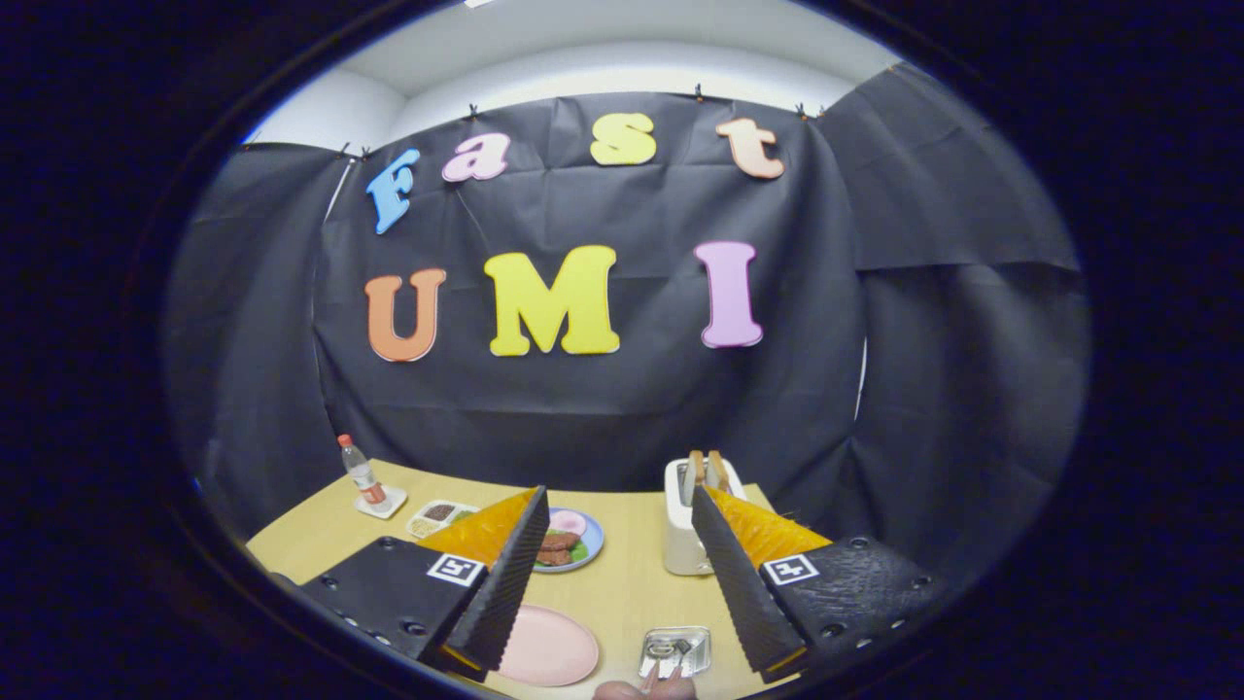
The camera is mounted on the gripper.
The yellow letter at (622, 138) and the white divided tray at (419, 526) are one thousand two hundred fifty-eight millimetres apart.
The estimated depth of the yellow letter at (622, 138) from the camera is seven hundred twenty-six millimetres.
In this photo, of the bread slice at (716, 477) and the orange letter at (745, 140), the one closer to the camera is the bread slice.
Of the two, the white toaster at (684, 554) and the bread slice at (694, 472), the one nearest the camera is the white toaster.
